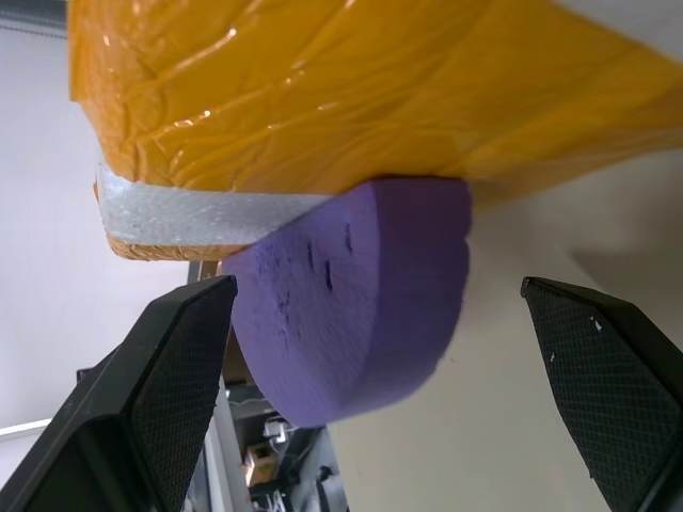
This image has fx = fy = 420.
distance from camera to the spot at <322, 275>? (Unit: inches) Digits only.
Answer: 3.5
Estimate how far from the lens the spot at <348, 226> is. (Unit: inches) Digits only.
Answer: 3.2
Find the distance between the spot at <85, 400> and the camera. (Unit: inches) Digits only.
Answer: 2.3
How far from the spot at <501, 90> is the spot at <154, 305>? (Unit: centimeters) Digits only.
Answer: 6.9
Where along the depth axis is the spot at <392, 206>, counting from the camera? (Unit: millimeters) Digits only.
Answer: 74
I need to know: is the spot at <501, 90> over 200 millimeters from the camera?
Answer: nope
